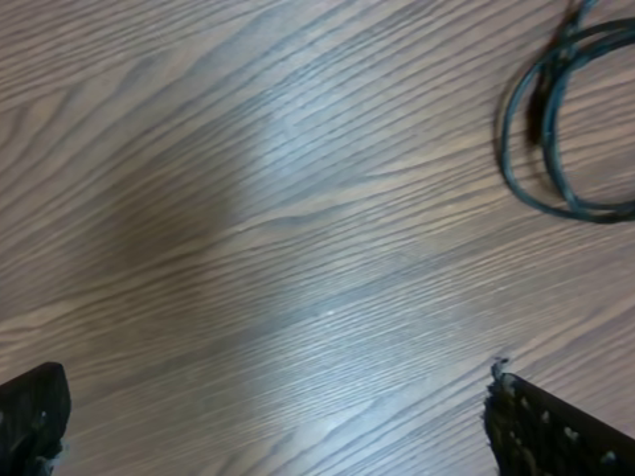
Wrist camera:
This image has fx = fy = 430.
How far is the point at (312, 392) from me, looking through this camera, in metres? 0.323m
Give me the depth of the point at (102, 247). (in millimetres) 278mm
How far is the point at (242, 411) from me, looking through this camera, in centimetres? 31.7cm
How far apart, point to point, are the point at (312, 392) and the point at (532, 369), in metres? 0.173m
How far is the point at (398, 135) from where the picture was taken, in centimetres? 29.5cm
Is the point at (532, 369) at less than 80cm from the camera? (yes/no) yes
